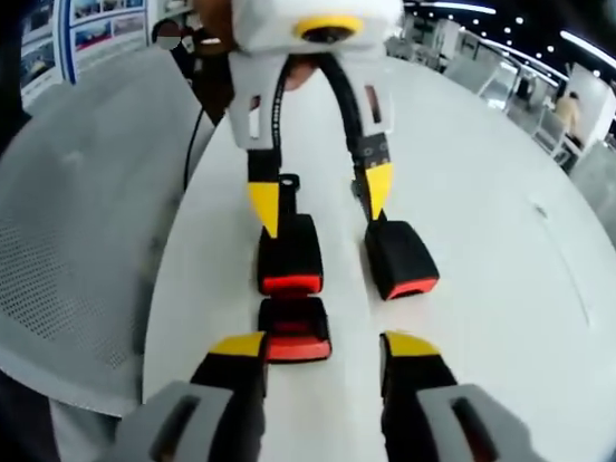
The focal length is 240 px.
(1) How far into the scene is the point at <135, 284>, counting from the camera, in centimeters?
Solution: roughly 18.1 cm
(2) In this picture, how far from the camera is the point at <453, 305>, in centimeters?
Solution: roughly 18.1 cm
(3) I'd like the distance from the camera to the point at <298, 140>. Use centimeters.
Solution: roughly 34.1 cm
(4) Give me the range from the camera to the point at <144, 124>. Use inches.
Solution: roughly 8.3 in
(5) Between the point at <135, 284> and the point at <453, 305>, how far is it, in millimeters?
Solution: roughly 304 mm
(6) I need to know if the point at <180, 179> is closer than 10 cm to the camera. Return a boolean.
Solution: false
